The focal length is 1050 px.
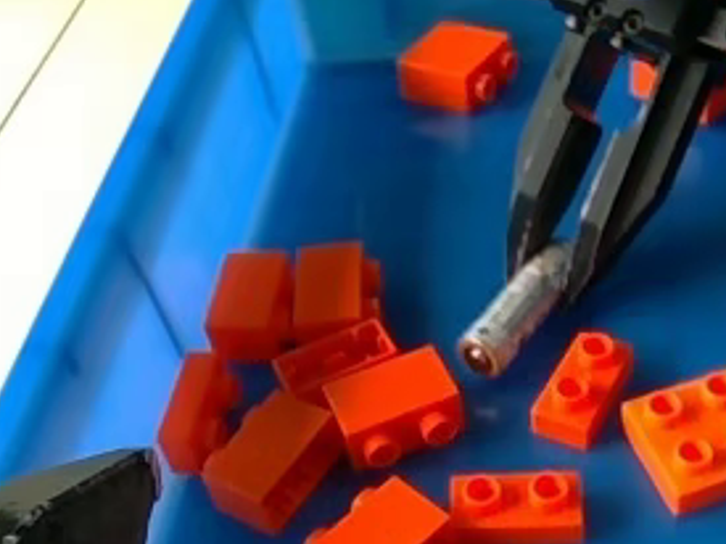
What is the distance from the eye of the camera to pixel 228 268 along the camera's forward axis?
0.945 feet

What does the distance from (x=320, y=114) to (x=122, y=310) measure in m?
0.145

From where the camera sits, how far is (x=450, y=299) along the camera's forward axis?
0.939ft

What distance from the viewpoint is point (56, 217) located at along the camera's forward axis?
0.345 metres

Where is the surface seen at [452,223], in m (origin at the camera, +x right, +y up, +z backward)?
(0.027, 0.014, -0.311)

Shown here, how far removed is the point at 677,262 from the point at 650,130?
4.0 cm

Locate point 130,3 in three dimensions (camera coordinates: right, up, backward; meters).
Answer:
(-0.096, 0.110, -0.454)

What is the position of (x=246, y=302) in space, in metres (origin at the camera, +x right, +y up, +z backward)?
(-0.030, -0.009, -0.277)

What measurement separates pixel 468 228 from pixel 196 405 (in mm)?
100

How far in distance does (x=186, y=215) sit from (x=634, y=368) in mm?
123

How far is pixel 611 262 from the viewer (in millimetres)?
271

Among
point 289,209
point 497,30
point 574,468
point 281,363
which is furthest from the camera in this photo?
point 497,30

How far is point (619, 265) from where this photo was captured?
0.285 meters

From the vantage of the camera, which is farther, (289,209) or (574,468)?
(289,209)

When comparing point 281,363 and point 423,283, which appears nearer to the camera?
point 281,363

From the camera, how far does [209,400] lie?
0.257 meters

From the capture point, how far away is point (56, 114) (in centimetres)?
39.5

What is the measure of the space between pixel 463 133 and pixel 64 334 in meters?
0.167

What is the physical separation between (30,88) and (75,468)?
0.353 metres

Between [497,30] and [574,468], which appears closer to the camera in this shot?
[574,468]

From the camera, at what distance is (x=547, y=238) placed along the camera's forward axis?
282mm

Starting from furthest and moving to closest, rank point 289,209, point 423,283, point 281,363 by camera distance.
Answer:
point 289,209 > point 423,283 > point 281,363

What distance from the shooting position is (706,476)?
0.221m
